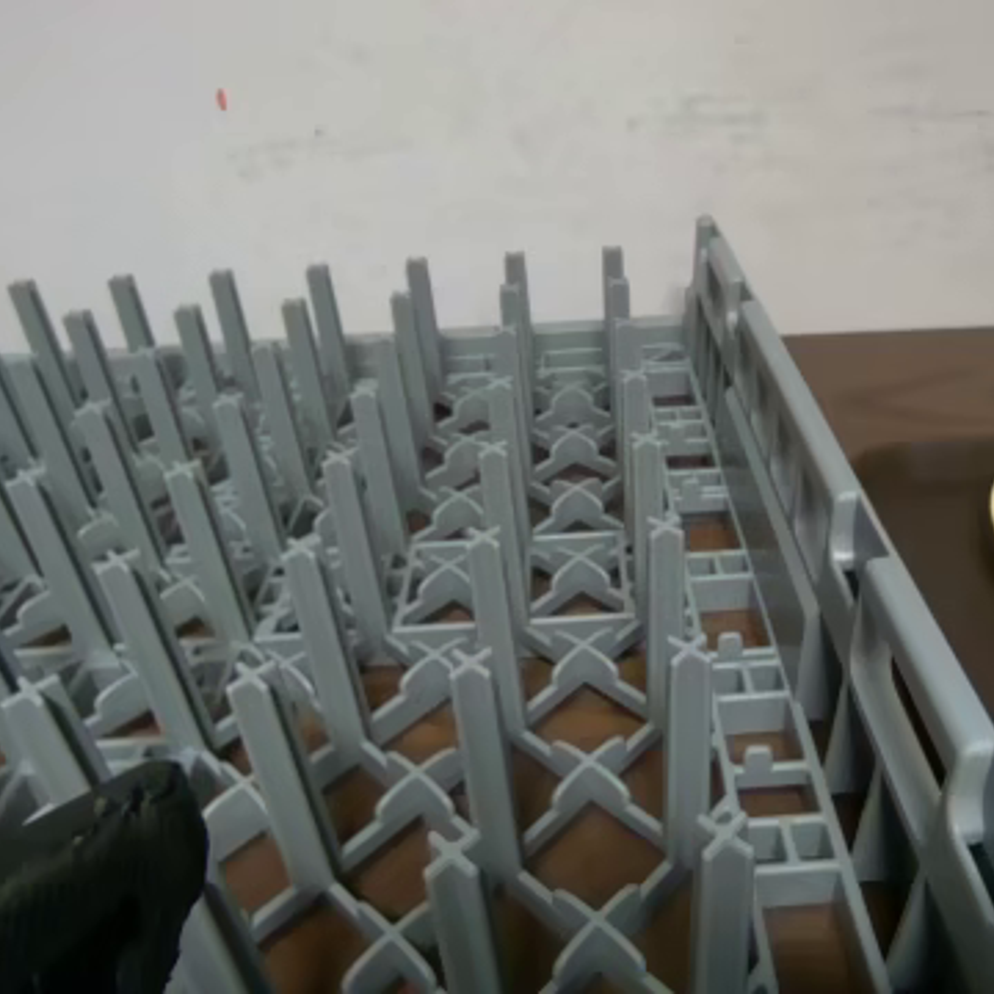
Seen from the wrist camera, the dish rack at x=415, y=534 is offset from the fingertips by 9 cm left.
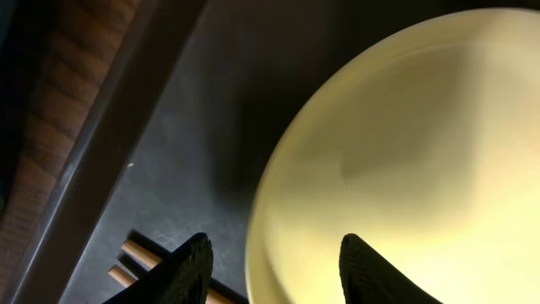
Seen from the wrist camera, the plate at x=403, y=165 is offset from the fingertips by 6 cm right.
